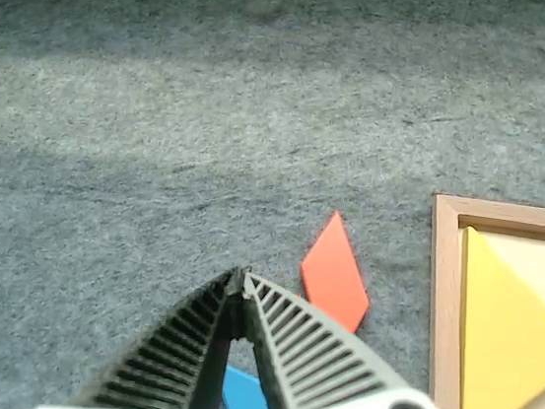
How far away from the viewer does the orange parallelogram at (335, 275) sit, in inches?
Maybe 7.8 inches.
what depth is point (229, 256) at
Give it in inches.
Its depth is about 8.4 inches.
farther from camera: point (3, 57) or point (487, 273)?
My answer is point (3, 57).
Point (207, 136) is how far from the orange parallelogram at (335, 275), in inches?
Looks like 4.2 inches.
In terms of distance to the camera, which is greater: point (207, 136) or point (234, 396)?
point (207, 136)
